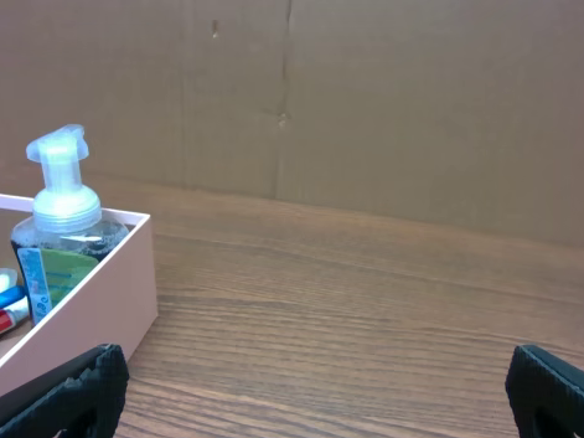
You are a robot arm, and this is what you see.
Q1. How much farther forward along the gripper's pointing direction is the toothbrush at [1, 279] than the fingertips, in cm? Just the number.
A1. 21.0

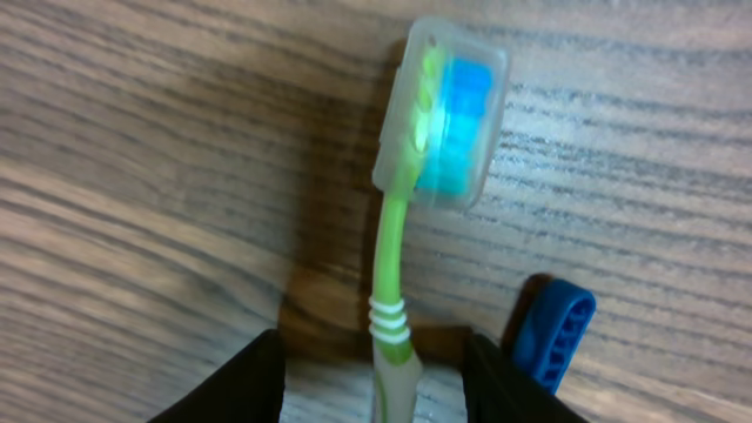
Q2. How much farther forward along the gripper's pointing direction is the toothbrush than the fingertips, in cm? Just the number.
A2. 0.7

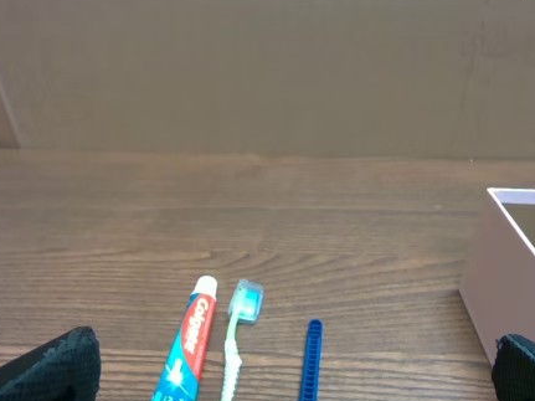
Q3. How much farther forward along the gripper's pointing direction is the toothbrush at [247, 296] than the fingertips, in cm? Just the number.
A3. 19.4

